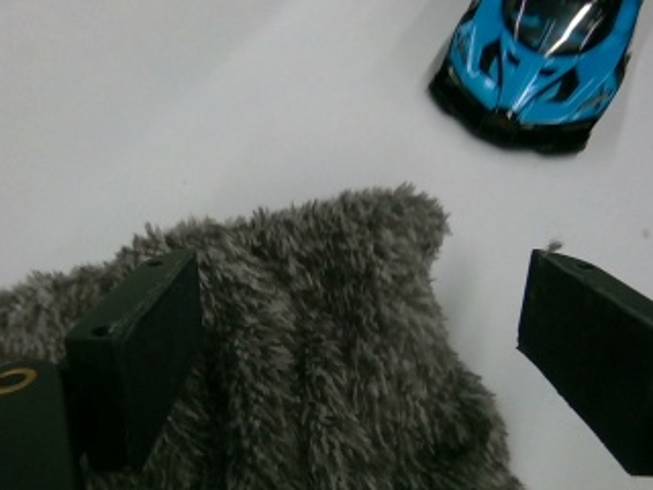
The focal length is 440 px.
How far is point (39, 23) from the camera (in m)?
0.206
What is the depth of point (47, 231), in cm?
15.5
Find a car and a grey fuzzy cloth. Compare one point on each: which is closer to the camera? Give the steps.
Car: pixel (527, 78), depth ≈ 17.4 cm
Grey fuzzy cloth: pixel (333, 401), depth ≈ 9.3 cm
Depths: 9.3 < 17.4
Closer: grey fuzzy cloth
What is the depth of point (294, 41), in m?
0.207
